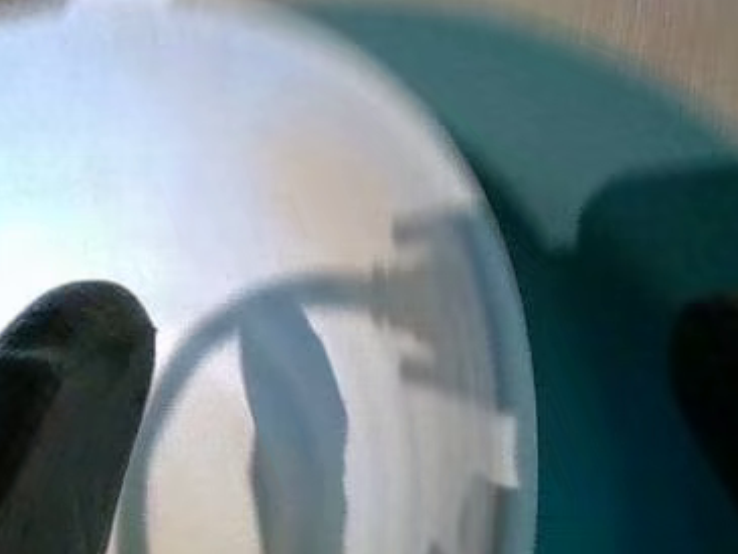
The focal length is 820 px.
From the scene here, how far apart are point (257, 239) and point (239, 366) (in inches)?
0.95

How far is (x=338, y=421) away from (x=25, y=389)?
72mm

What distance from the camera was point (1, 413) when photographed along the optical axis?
7.1 centimetres

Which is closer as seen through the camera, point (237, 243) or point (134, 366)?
point (134, 366)

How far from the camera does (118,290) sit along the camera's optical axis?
0.342ft

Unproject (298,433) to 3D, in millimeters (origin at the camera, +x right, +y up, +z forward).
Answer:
(-12, -27, 144)

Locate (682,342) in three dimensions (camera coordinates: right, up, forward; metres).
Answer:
(0.038, -0.008, 0.101)

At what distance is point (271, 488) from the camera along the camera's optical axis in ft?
0.466

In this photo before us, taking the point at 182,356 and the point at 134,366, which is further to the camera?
the point at 182,356

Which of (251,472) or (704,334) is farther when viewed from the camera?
(251,472)

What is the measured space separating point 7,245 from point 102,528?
0.088m

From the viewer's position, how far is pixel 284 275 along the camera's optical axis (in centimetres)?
15.0

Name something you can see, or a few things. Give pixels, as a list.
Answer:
- plate [619, 172]

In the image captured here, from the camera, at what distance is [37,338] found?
0.275 feet

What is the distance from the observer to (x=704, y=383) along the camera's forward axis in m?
0.096

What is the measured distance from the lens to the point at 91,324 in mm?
89

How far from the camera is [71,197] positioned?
0.507 ft

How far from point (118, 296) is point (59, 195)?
0.064 meters
